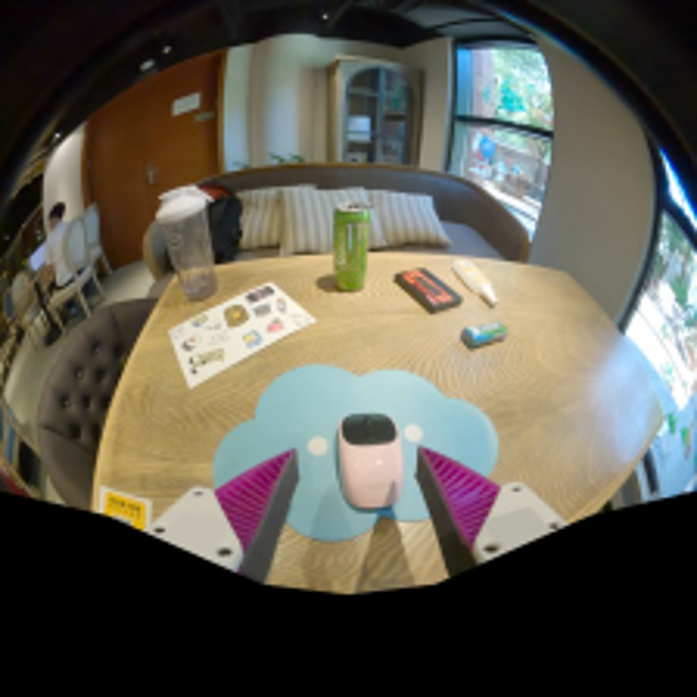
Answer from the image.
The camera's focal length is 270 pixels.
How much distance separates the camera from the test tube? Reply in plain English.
I can't tell, because I don't see any test tube.
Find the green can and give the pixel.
(x=353, y=247)
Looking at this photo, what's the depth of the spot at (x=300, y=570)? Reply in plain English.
The spot at (x=300, y=570) appears at a camera distance of 178 millimeters.
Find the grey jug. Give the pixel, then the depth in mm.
(x=185, y=234), 355 millimeters
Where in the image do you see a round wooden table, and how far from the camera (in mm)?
(x=530, y=374), 349 millimeters
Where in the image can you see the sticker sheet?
(x=241, y=328)
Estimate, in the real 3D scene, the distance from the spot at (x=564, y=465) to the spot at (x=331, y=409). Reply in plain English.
The spot at (x=564, y=465) and the spot at (x=331, y=409) sit about 319 millimeters from each other.
